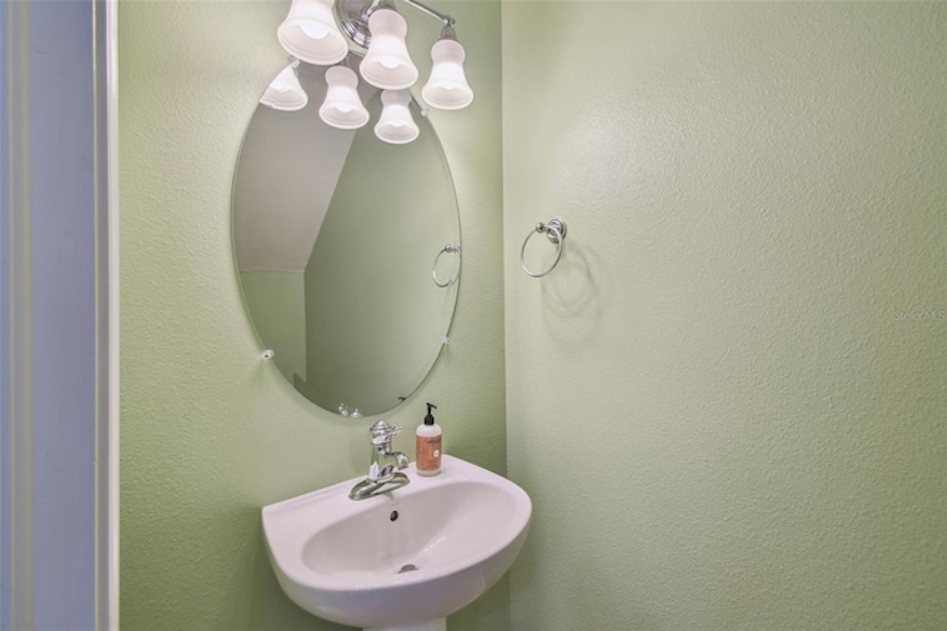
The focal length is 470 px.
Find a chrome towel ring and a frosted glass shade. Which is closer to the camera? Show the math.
Chrome towel ring: pixel (552, 236), depth ≈ 116.6 cm
Frosted glass shade: pixel (388, 52), depth ≈ 97.4 cm
Comparison: 97.4 < 116.6
Answer: frosted glass shade
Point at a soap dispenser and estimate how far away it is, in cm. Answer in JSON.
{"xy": [428, 445], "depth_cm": 109.3}
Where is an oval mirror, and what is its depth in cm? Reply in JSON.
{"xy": [345, 251], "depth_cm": 108.0}
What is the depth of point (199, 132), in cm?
88.1
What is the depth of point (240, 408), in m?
0.921
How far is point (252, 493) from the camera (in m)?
0.930
